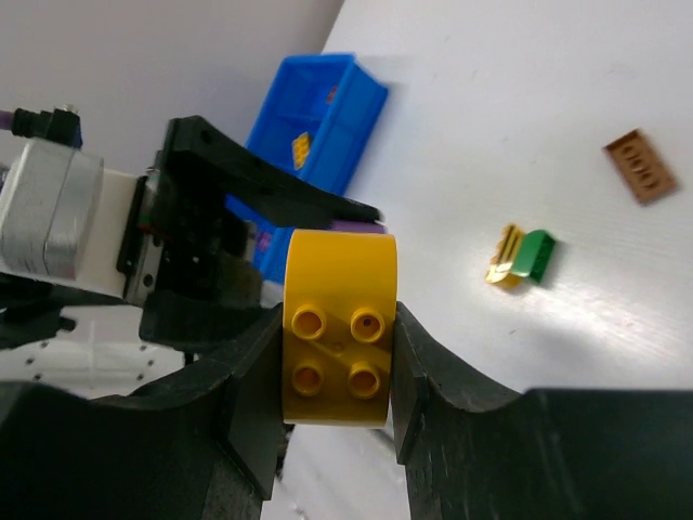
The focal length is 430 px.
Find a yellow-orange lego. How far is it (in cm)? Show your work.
Location: (340, 282)
Endpoints: (334, 423), (342, 233)
Apparent size = √((342 − 334)² + (423 − 233)²) = 190 px
Real size ≈ 5.6 cm
Depth = focal length × real size / apparent size = 430 × 5.6 / 190 = 12.7 cm
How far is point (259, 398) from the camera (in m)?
0.096
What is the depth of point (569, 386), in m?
0.368
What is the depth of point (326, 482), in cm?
51.8
